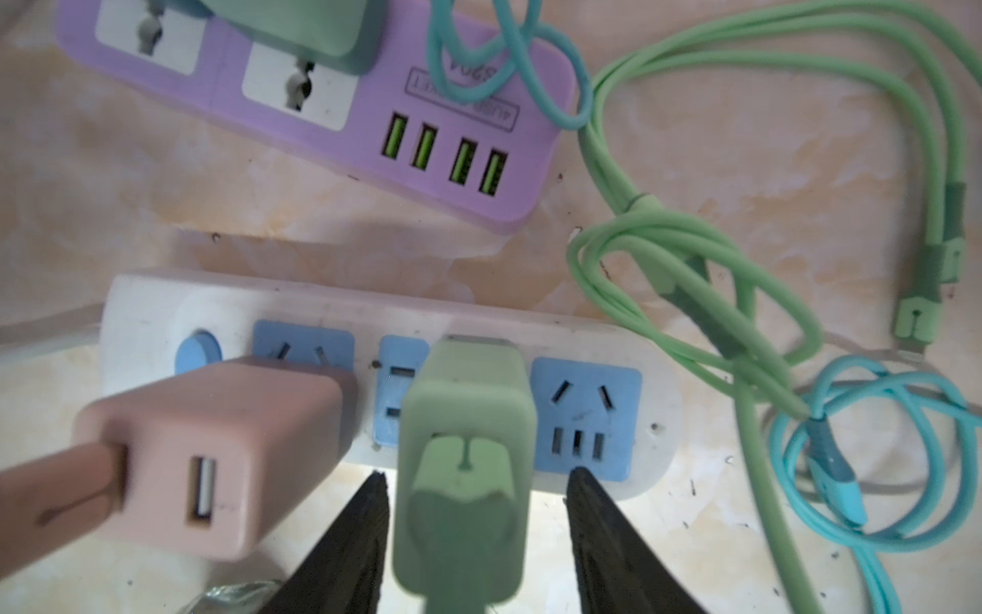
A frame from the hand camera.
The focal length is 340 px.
> If the robot picked up the green plug and carried it over to the white power strip, would it move up or down in the image?
up
> Please indicate whether the robot's gripper is to the left or right of the pink charger in the image.
right
> The white power strip is the goal; which way does the pink charger move relative to the camera: farther or closer?
farther
> Taking the green plug as the fixed target, in which direction, right or left, must the white power strip travel within the frame?
right
> To drag the white power strip across to the pink charger, does it go up or down in the image?
down
